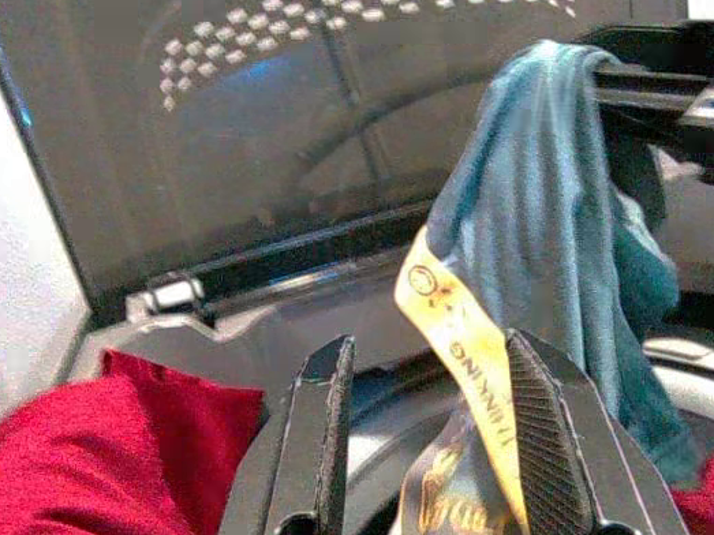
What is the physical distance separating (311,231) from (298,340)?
0.244 feet

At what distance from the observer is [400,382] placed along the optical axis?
1.438 ft

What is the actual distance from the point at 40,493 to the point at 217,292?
0.579 ft

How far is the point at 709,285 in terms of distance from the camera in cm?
39.9

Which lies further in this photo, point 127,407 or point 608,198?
point 127,407

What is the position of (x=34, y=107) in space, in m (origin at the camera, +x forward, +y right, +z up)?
(0.328, -0.189, 0.094)

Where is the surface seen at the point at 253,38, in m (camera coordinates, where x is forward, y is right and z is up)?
(0.346, -0.064, 0.141)

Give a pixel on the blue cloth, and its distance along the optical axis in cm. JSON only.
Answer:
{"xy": [541, 216], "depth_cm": 20.3}

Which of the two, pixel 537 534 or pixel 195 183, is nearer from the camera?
pixel 537 534

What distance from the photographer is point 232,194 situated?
0.373 meters

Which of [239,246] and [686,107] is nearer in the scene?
[686,107]

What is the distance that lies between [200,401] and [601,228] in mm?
226

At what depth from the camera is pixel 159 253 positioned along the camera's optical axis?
369mm

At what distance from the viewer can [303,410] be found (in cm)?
8.3

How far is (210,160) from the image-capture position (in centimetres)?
36.3

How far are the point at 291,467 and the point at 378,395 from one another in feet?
1.212

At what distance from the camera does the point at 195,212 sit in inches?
14.55

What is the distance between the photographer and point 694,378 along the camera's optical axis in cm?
41.0

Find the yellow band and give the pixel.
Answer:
(464, 351)
